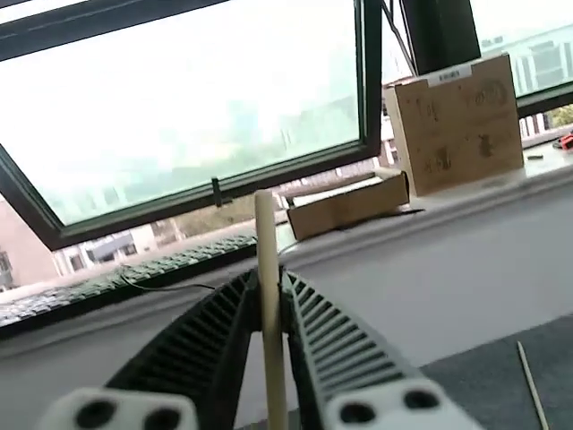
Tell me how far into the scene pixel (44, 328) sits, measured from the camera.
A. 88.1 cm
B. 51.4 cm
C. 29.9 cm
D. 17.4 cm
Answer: B.
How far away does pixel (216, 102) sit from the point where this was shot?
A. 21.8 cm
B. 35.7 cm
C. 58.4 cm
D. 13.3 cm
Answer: C.
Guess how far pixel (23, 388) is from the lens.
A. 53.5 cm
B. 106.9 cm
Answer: A.
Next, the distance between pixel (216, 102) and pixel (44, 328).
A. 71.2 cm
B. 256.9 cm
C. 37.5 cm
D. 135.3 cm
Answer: C.
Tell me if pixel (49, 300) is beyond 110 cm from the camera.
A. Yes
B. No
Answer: B.
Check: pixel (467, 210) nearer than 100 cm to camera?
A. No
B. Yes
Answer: B.
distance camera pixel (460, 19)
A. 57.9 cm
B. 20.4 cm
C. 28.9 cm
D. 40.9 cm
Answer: A.
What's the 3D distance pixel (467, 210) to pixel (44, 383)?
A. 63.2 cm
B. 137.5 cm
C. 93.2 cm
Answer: A.
